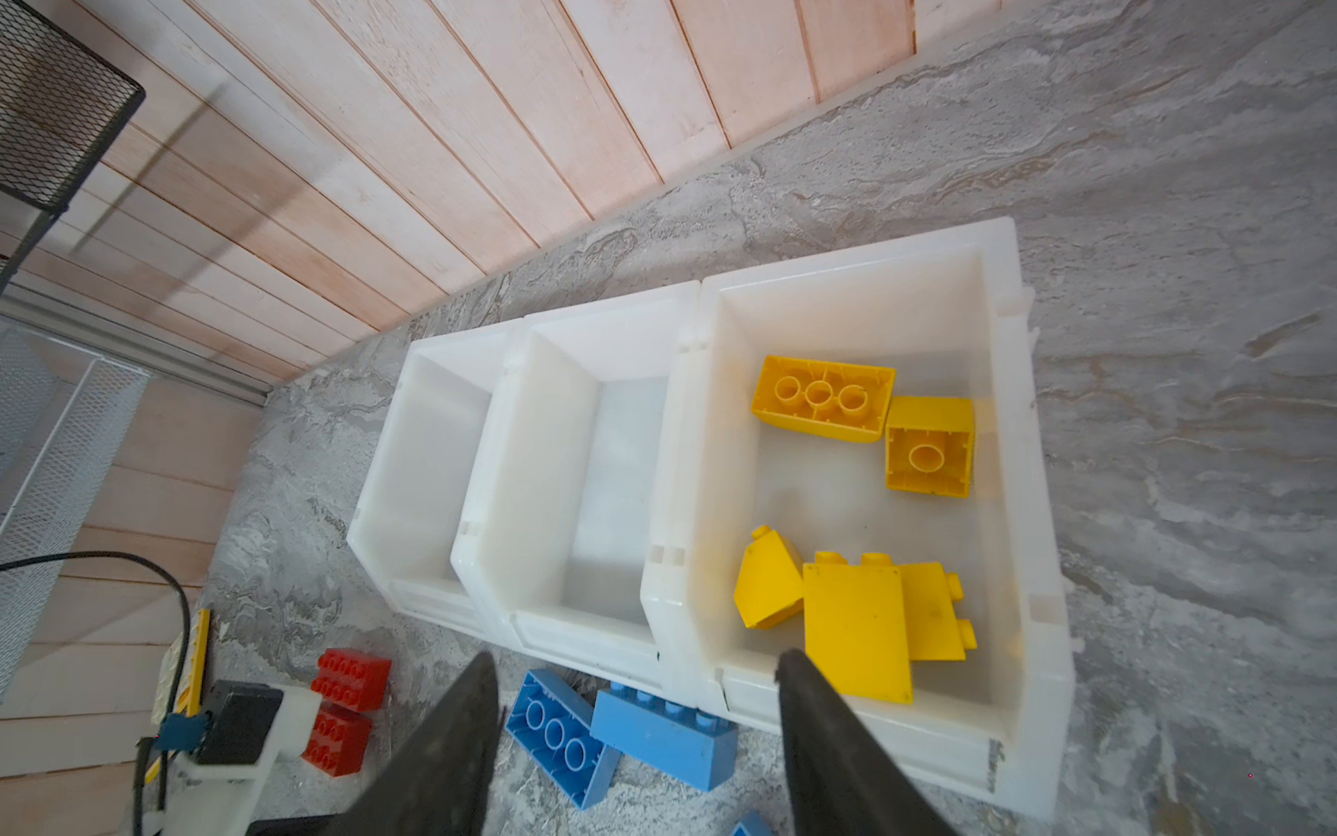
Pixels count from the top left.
Which side of the small yellow lego seen at column 768, row 593 is the blue brick seen at column 550, row 715 on in the image, left or right?
=> left
For moving the blue lego seen at column 670, row 736 to the small yellow lego seen at column 768, row 593, state the direction in the image: up or down.
=> up
